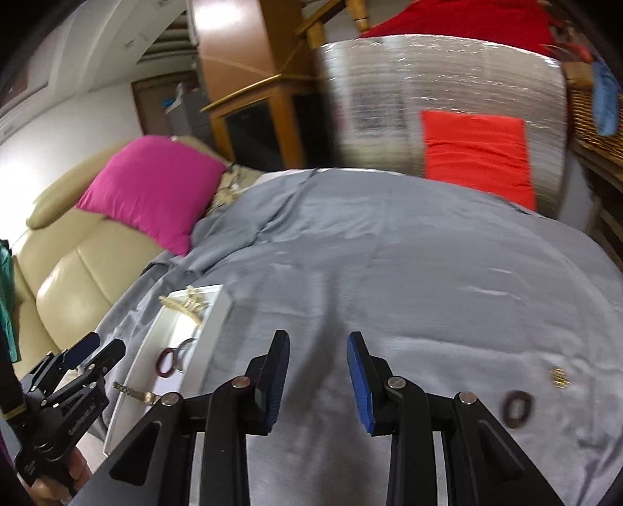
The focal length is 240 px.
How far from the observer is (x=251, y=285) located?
1.417 ft

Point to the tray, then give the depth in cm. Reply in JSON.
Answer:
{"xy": [218, 311], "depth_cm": 35.7}

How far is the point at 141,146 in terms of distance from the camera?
499mm

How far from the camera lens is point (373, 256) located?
44.6cm

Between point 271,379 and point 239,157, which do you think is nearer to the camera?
point 271,379

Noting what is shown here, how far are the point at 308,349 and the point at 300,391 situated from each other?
0.062 metres

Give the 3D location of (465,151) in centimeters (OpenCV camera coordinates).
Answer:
(48.5, -39.9, 58.9)

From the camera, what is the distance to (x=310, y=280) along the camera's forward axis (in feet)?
1.361

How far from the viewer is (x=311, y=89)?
77.0cm

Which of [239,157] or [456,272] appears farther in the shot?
[239,157]

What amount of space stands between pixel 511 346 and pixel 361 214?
419mm

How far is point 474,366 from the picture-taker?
228 mm

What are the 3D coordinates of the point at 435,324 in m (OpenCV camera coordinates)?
(0.164, 0.068, 0.294)

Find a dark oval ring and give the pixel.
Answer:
[516, 407]

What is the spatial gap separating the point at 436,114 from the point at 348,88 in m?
0.355

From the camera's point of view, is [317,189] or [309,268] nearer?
[309,268]

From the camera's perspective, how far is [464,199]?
527 millimetres

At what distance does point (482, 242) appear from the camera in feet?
1.328

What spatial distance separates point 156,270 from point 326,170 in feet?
1.820
